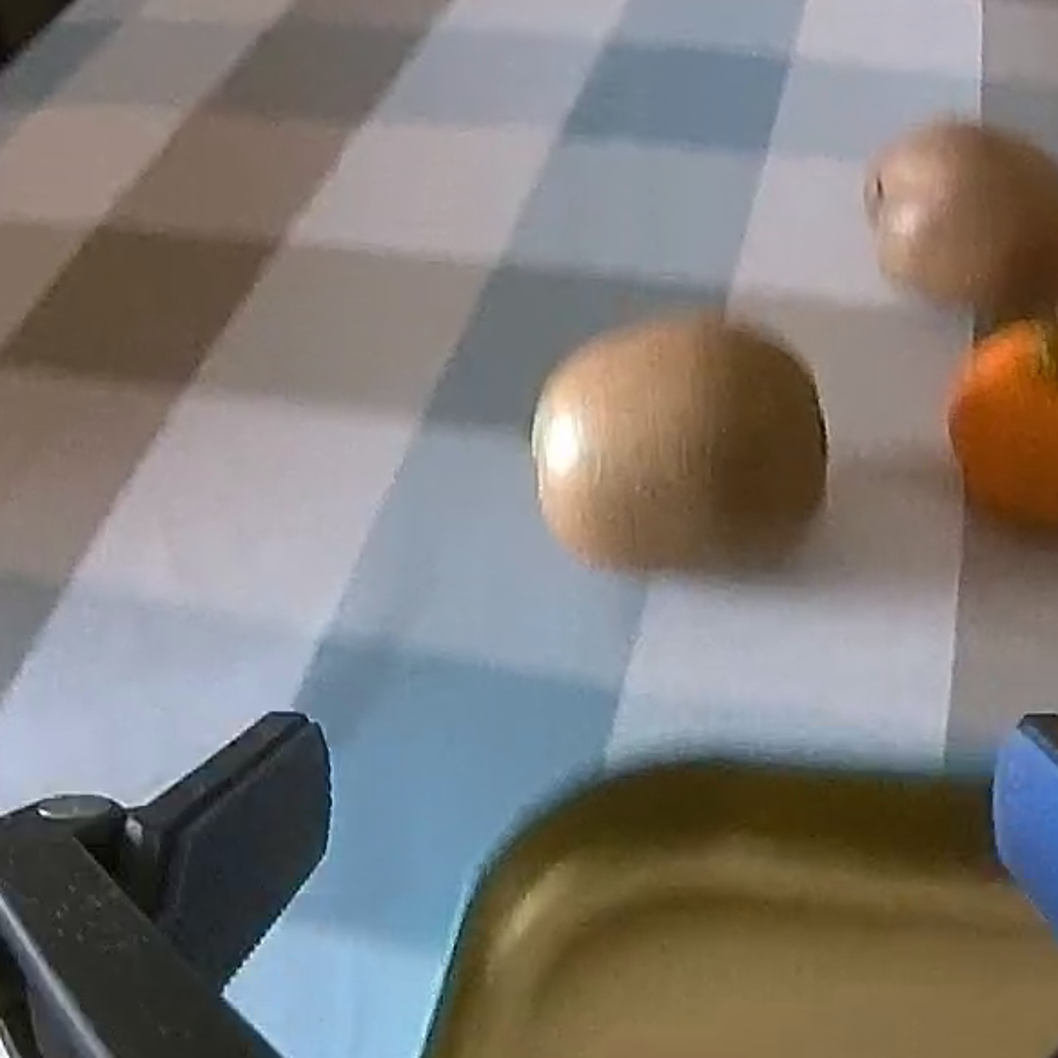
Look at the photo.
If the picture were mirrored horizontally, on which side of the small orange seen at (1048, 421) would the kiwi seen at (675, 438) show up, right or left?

right

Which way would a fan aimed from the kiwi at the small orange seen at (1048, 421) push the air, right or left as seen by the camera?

right

